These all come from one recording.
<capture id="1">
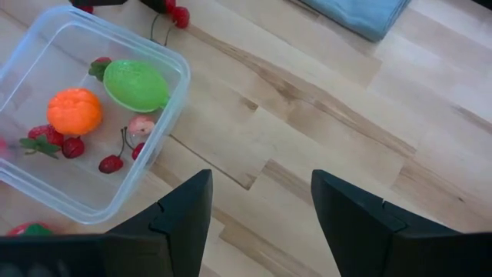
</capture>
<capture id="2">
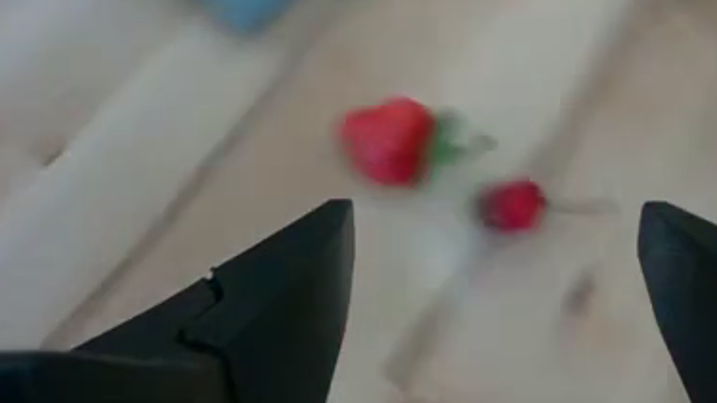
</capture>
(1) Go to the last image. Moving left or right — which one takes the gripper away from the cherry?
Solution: Left
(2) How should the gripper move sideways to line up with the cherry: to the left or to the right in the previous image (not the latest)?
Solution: Left
